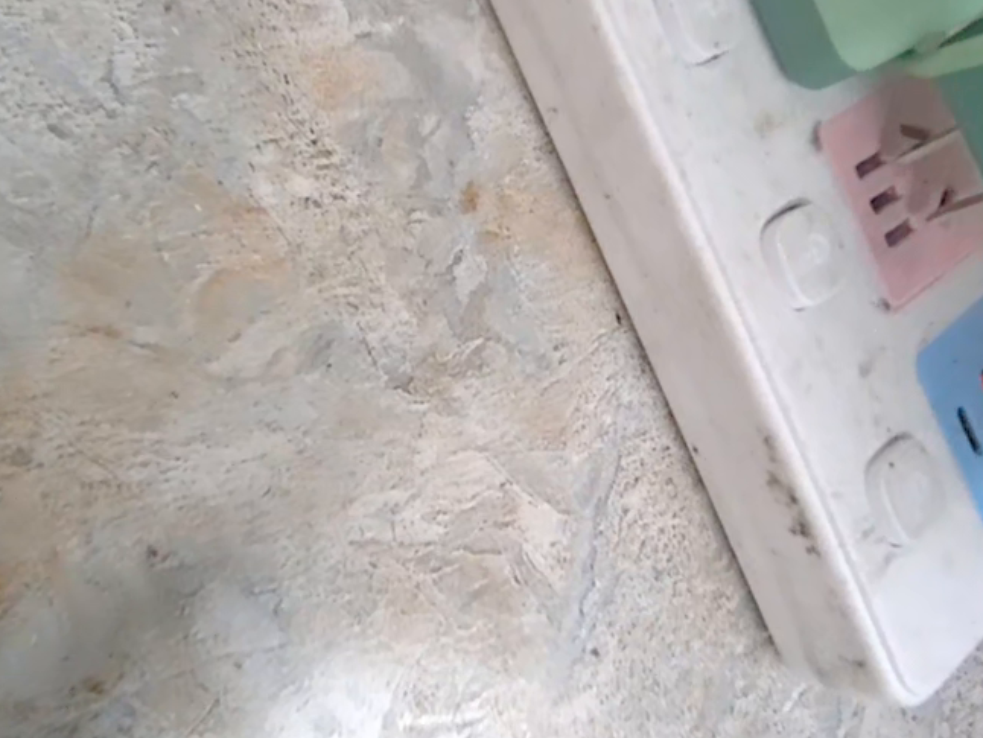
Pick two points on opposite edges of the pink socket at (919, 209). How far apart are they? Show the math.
True size ≈ 3.4 cm
Edge pixels: (871, 97), (948, 274)
Size in the image = √((948 − 871)² + (274 − 97)²) = 193 px
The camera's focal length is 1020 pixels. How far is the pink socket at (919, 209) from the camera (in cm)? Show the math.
Depth = focal length × true size / size in the image = 1020 × 3.4 / 193 = 18.0 cm
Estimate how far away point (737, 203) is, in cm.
16.8
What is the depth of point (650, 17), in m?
0.165
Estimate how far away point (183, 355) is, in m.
0.154
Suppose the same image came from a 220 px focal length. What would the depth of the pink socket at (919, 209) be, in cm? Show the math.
Depth = focal length × true size / size in the image = 220 × 3.4 / 193 = 3.9 cm
